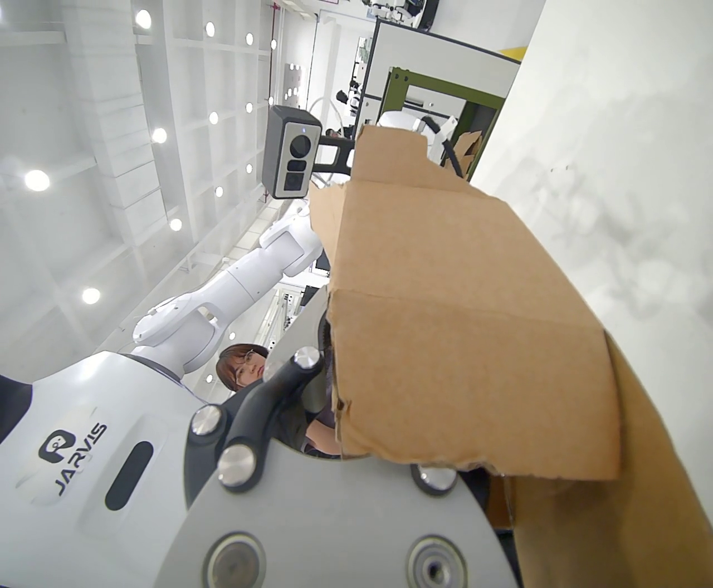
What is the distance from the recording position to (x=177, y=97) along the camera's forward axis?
408.6cm

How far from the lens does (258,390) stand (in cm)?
7.5

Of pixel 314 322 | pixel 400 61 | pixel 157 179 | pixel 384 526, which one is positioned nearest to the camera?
pixel 384 526

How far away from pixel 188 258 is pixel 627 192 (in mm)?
6157

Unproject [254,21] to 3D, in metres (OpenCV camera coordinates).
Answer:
(-1.925, -5.413, 5.043)

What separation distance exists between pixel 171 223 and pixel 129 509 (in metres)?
5.662

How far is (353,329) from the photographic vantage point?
0.065 meters

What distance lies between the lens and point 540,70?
0.321 metres

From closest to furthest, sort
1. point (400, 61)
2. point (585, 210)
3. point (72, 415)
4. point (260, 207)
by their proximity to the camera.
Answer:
point (585, 210) → point (72, 415) → point (400, 61) → point (260, 207)

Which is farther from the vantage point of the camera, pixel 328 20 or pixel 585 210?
pixel 328 20

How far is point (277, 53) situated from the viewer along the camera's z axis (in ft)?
18.898

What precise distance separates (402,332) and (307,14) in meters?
7.614

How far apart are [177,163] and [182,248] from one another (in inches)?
62.75

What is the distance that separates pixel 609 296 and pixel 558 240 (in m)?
0.084

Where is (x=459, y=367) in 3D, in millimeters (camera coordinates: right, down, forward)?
(26, 19, 61)

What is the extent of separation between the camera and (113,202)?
12.874 feet

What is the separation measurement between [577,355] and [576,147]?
0.306 metres

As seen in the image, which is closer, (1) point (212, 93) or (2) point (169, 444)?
(2) point (169, 444)

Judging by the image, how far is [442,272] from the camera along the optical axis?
78mm

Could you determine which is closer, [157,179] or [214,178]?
[157,179]

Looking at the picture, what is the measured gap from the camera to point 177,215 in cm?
490.2

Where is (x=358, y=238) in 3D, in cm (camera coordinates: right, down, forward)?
(0.3, -1.5, 8.8)

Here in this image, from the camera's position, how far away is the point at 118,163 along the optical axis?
375.2 centimetres
